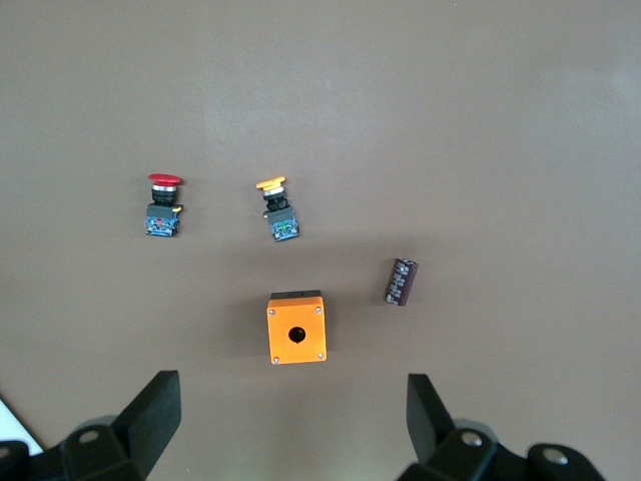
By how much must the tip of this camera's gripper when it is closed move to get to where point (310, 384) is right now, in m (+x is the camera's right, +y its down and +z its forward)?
(-0.007, 0.154, 0.418)

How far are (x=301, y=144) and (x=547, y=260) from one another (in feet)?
1.289

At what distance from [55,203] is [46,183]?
0.091ft

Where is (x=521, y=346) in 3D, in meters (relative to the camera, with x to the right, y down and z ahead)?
(0.304, 0.159, 0.589)

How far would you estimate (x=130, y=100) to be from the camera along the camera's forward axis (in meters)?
0.493

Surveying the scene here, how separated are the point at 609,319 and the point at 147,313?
68.9cm

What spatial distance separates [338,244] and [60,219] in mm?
376

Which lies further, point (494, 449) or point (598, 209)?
point (598, 209)

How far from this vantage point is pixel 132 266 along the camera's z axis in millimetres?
533

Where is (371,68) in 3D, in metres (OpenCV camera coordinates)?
(0.062, -0.225, 0.502)

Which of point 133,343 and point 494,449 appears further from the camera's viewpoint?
point 133,343

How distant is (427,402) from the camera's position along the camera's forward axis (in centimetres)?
12.4

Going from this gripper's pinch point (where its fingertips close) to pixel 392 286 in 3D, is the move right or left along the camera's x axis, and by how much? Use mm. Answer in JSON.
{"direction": "right", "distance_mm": 107}

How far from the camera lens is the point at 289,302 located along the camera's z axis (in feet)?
1.674

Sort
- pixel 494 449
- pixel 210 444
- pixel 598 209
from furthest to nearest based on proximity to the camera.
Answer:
pixel 210 444 → pixel 598 209 → pixel 494 449

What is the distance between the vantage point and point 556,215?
55.3 cm

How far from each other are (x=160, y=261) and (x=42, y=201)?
17.0cm

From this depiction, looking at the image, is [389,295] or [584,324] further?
[584,324]

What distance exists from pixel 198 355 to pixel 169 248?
16.3cm

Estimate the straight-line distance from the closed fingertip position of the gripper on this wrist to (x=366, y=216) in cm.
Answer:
39.3

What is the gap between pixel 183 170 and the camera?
0.513 metres

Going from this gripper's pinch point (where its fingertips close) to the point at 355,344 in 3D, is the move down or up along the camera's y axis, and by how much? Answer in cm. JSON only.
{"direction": "down", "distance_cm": 9.1}

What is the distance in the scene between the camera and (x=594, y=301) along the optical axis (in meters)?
0.582

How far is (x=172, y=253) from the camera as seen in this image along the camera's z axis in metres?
0.533

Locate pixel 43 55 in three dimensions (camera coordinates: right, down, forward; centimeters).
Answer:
(-34.7, -23.2, 47.8)

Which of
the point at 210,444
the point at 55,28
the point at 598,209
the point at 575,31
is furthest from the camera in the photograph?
the point at 210,444

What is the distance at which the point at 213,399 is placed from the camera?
1.895ft
